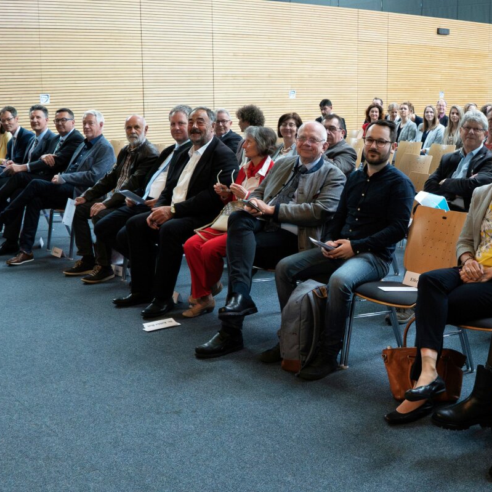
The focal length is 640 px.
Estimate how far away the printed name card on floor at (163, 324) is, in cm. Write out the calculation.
Endpoints: (142, 329), (178, 322)
Actual size ≈ 22.7 cm
Apparent size = √((178 - 142)² + (329 - 322)²) = 37 px
Depth = focal length × actual size / apparent size = 640 × 22.7 / 37 = 392.6 cm
